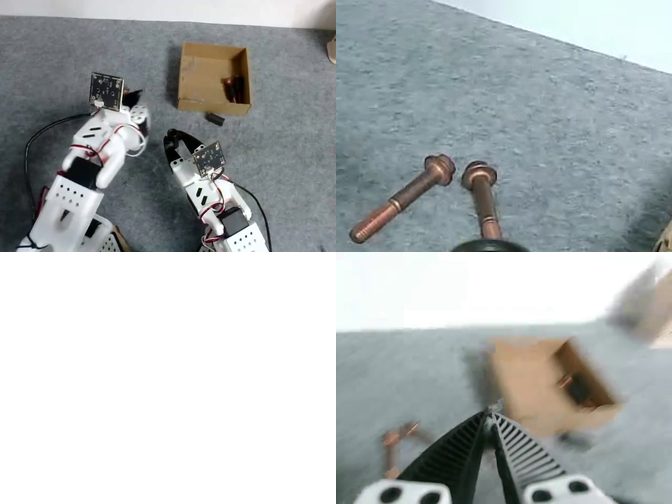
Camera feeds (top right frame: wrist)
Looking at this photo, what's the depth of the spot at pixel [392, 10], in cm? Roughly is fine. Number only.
57

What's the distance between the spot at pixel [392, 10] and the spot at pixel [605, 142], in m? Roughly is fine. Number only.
0.29

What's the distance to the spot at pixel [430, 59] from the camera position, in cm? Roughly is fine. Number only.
48

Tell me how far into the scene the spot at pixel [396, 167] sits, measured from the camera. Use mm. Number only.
341

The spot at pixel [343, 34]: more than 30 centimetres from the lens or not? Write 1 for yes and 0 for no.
1

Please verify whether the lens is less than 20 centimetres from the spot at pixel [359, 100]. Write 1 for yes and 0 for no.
0

